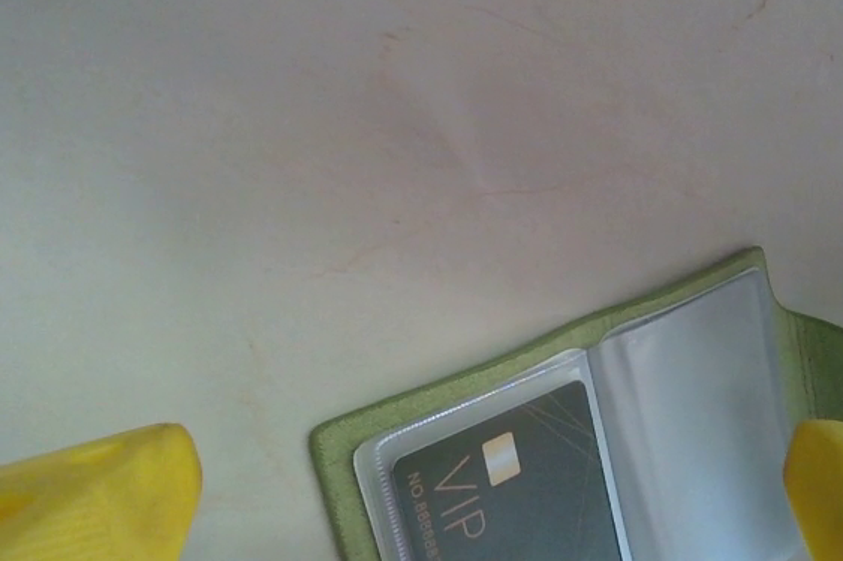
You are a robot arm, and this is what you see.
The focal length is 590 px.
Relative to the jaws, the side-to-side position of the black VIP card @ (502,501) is 0.4 cm right.
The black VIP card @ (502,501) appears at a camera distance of 15.0 cm.
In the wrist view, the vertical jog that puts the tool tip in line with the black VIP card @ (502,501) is 5.5 cm down.
